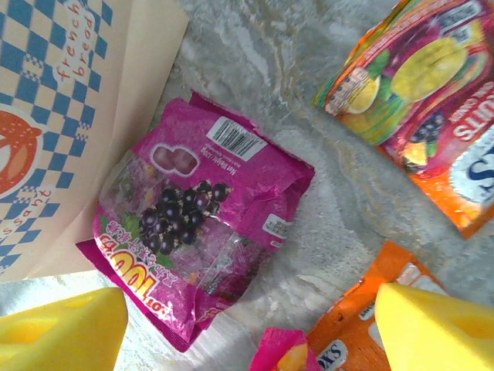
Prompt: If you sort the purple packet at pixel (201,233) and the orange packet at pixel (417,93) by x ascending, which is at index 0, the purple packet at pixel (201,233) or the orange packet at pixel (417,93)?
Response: the purple packet

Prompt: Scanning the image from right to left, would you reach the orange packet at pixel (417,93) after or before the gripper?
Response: before

